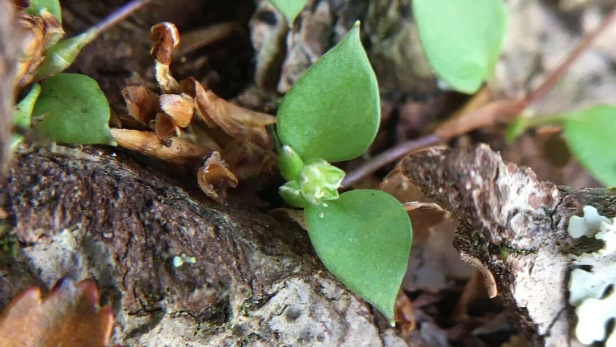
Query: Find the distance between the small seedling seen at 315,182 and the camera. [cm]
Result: About 4.7 centimetres from the camera.
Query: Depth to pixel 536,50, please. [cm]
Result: Depth: 6.6 centimetres.
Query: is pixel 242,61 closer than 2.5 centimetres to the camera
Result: No.
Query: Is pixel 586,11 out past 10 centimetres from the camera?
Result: No.
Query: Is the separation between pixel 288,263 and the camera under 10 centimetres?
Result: Yes.
